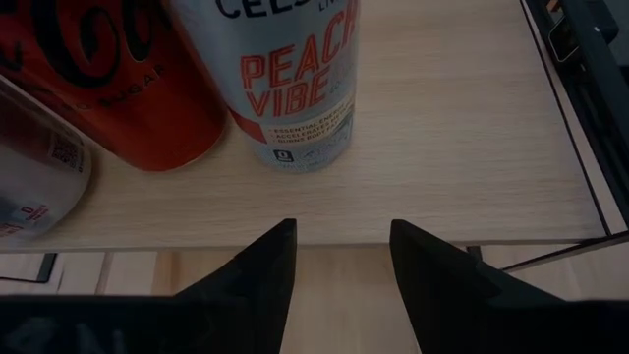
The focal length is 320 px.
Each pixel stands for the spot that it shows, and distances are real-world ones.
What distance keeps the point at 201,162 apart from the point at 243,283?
0.123m

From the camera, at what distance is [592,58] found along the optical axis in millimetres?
139

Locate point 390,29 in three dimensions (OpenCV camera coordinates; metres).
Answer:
(0.047, -0.096, 0.202)

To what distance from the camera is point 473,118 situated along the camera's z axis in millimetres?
170

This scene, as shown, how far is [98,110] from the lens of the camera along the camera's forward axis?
118 mm

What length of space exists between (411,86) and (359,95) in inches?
1.20

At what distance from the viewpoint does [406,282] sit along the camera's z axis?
0.091m

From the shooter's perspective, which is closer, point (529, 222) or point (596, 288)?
point (529, 222)

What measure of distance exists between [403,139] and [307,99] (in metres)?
0.077

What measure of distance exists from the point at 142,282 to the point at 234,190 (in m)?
0.196

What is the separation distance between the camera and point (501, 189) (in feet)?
0.501

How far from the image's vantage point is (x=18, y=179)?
13.4 cm

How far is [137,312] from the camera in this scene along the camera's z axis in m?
0.034

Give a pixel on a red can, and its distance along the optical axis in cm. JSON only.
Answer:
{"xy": [119, 89], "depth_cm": 11.4}

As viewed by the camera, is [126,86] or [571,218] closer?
[126,86]

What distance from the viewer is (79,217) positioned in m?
0.165

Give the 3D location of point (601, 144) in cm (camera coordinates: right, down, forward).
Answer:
(28.2, -3.5, 31.1)

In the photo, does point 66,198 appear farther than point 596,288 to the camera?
No
